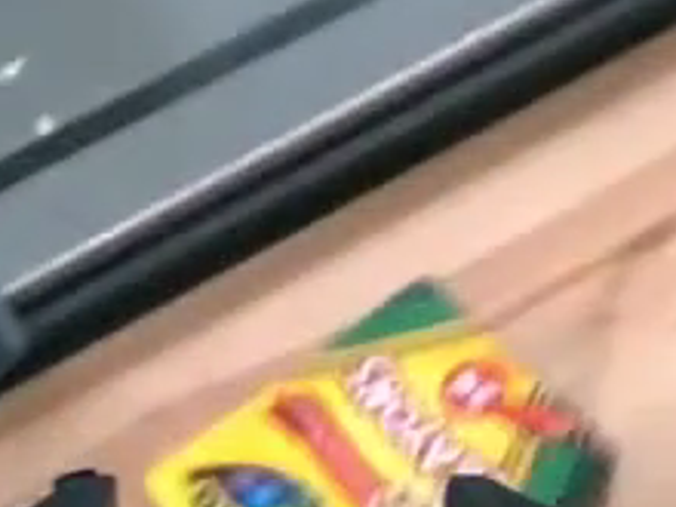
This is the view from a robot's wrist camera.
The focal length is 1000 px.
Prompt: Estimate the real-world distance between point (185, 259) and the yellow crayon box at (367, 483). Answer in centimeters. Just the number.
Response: 10.6

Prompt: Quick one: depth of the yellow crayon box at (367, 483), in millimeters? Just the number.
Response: 251

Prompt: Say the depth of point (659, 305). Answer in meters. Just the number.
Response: 0.308

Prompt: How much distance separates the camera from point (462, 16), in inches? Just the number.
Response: 66.7

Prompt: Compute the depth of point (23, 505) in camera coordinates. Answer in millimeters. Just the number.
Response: 284

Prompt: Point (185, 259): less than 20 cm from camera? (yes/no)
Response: No

